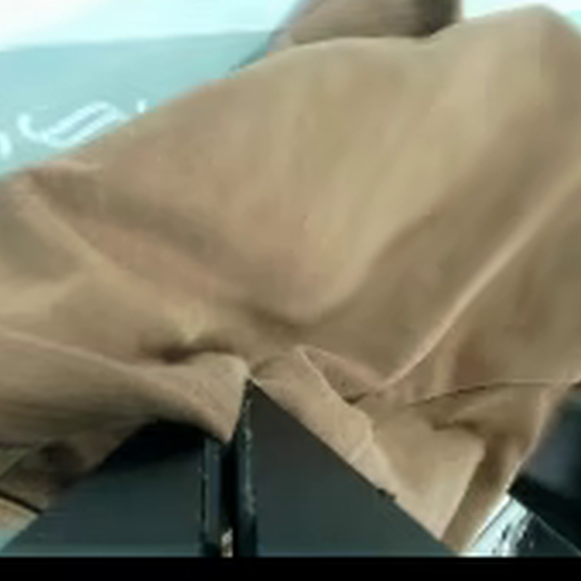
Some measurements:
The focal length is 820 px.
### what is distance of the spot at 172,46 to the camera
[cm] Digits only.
21.0

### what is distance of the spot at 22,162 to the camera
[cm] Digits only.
18.4

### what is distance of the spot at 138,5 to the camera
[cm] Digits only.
19.6

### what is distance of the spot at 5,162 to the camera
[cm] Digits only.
18.0

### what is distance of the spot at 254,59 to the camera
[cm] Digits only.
23.5

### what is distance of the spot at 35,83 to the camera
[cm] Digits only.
18.0

